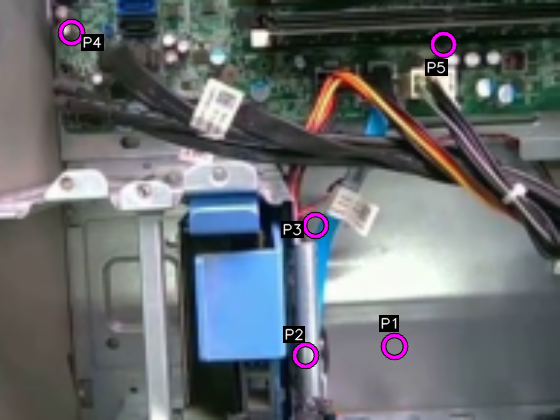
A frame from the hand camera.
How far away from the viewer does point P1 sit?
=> Approx. 32.7 cm
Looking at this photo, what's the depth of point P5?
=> Approx. 28.9 cm
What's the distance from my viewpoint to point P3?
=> Approx. 28.8 cm
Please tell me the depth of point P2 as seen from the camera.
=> Approx. 17.1 cm
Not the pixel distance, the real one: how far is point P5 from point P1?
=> Approx. 14.3 cm
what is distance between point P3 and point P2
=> Approx. 12.1 cm
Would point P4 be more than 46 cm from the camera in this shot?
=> No
